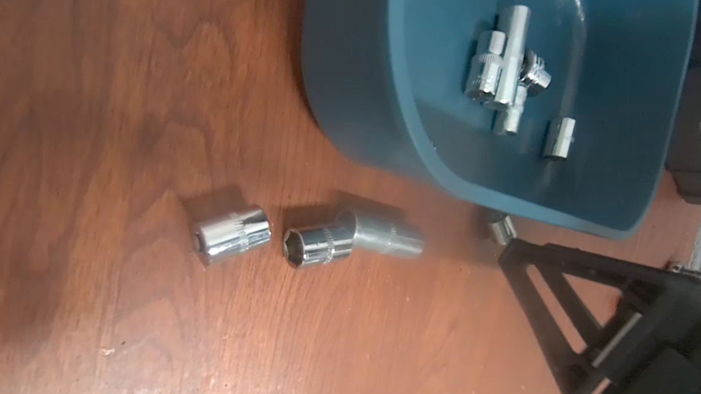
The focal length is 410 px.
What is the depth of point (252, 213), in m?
0.152
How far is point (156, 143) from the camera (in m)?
0.140
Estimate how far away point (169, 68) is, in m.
0.139
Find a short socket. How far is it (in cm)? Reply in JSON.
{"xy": [228, 235], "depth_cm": 14.6}
